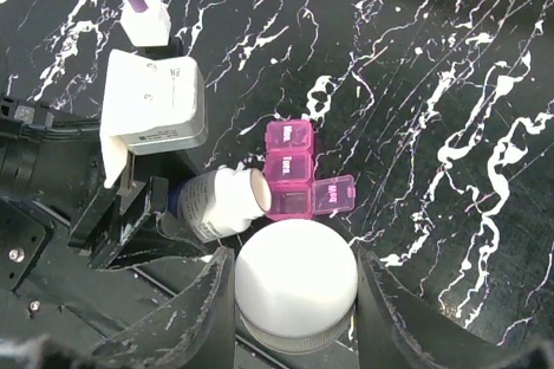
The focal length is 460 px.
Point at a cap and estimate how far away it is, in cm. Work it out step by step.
Location: (297, 274)
Endpoints: (296, 219), (296, 353)
Span in pixels = 353 - 219 = 134 px
Real span: about 4.0 cm
Distance from the camera = focal length * real span / span in pixels = 460 * 4.0 / 134 = 13.7 cm
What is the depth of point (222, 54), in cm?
46.2
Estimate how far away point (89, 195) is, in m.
0.268
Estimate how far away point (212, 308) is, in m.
0.097
